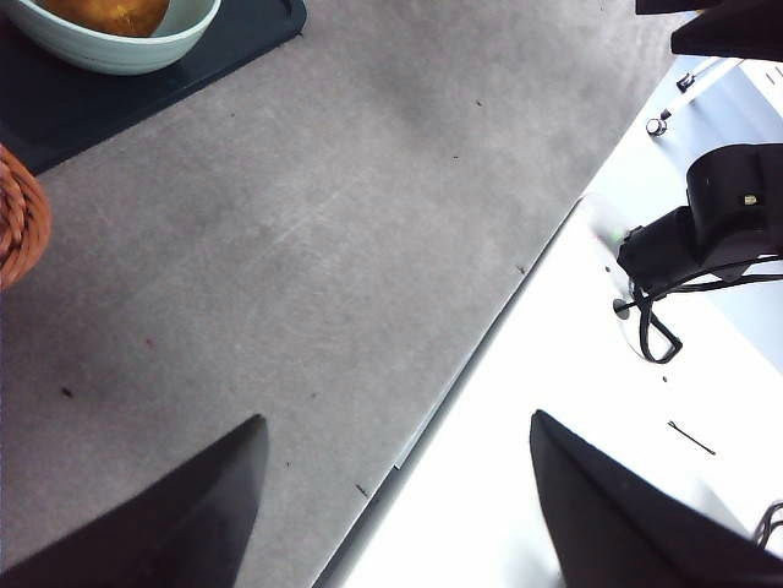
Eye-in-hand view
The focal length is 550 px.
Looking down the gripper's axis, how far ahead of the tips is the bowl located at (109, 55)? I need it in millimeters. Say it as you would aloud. two hundred eight millimetres
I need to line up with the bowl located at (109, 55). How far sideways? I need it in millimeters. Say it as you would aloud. left: one hundred fifty-one millimetres
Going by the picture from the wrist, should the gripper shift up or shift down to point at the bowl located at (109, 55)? up
